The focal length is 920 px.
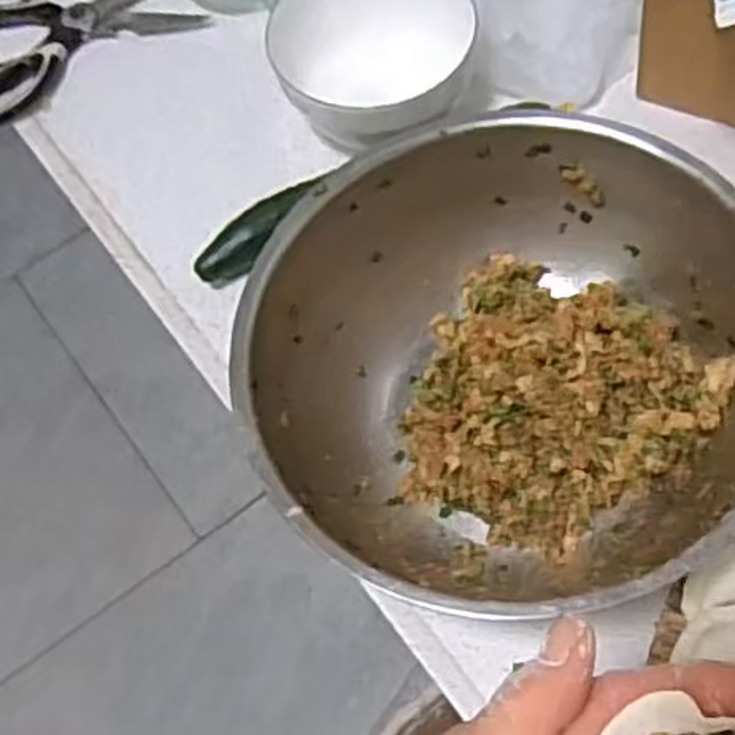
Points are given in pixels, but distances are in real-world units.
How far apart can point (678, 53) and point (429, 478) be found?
1.003 feet

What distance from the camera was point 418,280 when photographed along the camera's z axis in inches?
21.83

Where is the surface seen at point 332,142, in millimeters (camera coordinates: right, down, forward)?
(-16, -140, 619)

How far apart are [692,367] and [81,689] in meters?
1.100

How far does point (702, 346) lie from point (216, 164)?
349mm

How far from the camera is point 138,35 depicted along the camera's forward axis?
2.341 feet

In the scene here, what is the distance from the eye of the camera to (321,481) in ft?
1.544

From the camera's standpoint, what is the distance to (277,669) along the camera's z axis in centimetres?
126.6

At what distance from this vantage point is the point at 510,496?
18.43 inches

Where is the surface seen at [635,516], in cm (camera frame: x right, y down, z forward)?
(14.7, 8.1, 47.7)

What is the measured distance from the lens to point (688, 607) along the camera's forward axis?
0.431 meters

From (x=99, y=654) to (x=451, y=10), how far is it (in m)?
1.052

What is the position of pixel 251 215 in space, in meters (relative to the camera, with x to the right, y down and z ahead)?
(-0.064, -0.089, 0.594)

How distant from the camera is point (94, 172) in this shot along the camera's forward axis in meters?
0.676

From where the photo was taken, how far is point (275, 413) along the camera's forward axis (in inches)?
18.59

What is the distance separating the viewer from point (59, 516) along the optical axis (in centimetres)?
146.8

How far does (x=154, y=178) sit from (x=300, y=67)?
0.410 feet

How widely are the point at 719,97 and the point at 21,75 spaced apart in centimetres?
46.9
